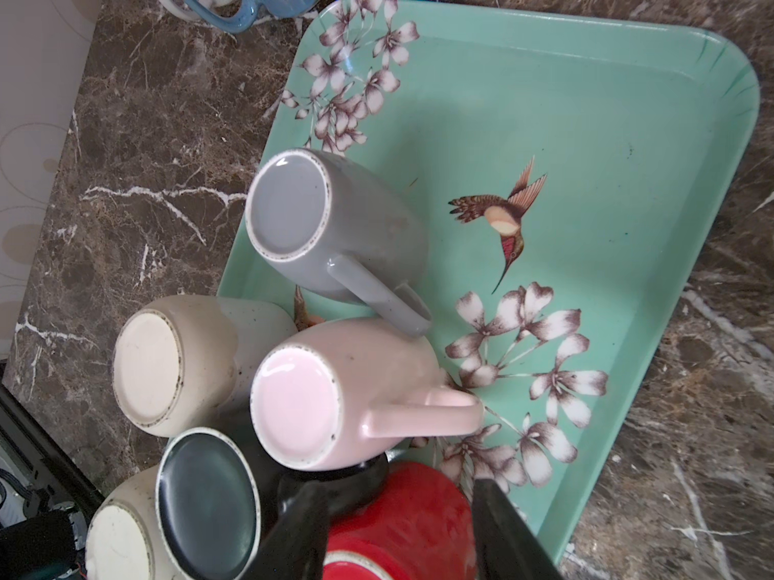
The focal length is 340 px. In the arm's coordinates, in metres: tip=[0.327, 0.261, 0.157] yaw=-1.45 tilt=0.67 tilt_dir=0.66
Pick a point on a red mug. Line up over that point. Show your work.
Red mug: at (399, 565)
Where the gripper would land: (468, 425)
Error right in the picture ~ -0.026 m
Error up in the picture ~ -0.053 m
Picture right, in the arm's axes = (cos(yaw), sin(yaw)) = (cos(-1.45), sin(-1.45)) = (0.121, -0.993)
Picture up, in the arm's axes = (-sin(yaw), cos(yaw)) = (0.993, 0.121)
Move = error right * picture right + error up * picture up = -0.026 * (0.121, -0.993) + (-0.053) * (0.993, 0.121) = (-0.056, 0.019) m
New position = tip + move = (0.327, 0.261) + (-0.056, 0.019) = (0.271, 0.280) m
Length of the move = sqrt((-0.056)**2 + 0.019**2) = 0.059 m
Already lined up (within 0.02 m)? 0.059 >= 0.02, so no
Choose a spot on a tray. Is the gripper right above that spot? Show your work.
Tray: at (627, 105)
Where the gripper would land: (468, 425)
Error right in the picture ~ 0.088 m
Error up in the picture ~ 0.173 m
Picture right, in the arm's axes = (cos(yaw), sin(yaw)) = (cos(-1.45), sin(-1.45)) = (0.121, -0.993)
Picture up, in the arm's axes = (-sin(yaw), cos(yaw)) = (0.993, 0.121)
Move = error right * picture right + error up * picture up = 0.088 * (0.121, -0.993) + 0.173 * (0.993, 0.121) = (0.182, -0.066) m
New position = tip + move = (0.327, 0.261) + (0.182, -0.066) = (0.509, 0.195) m
Length of the move = sqrt(0.182**2 + (-0.066)**2) = 0.194 m
Lined up (within 0.02 m)? 0.194 >= 0.02, so no
